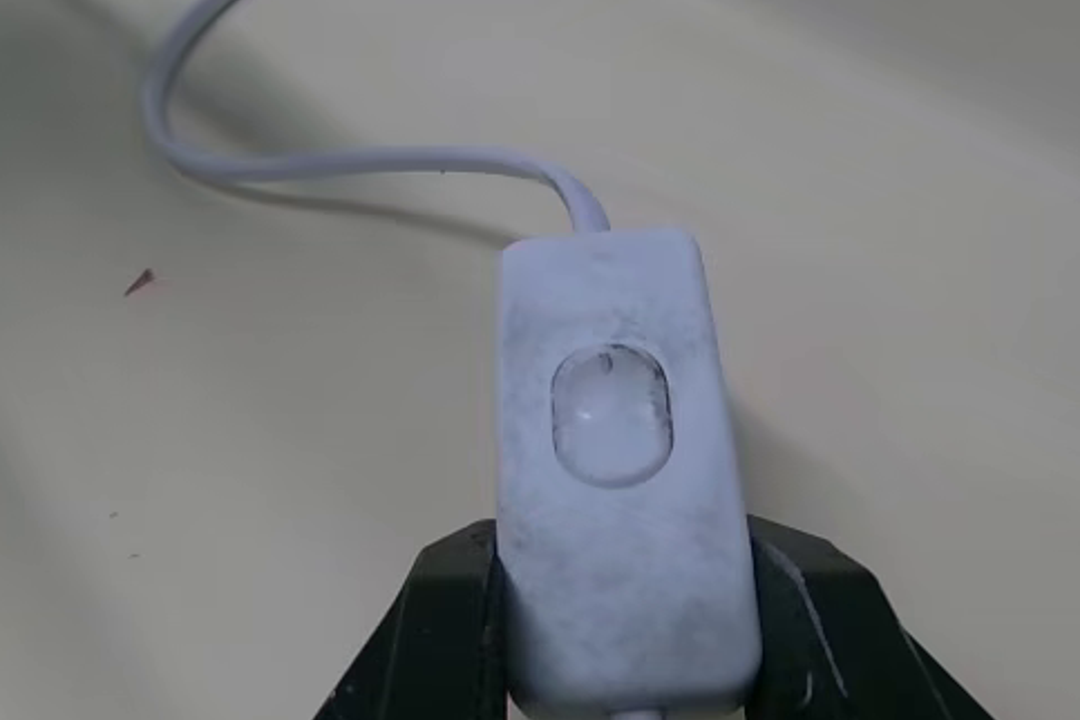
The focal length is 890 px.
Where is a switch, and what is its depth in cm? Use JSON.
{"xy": [618, 466], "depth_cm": 8.7}
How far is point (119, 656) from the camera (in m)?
0.124
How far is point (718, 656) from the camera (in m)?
0.079
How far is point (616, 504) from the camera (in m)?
0.085
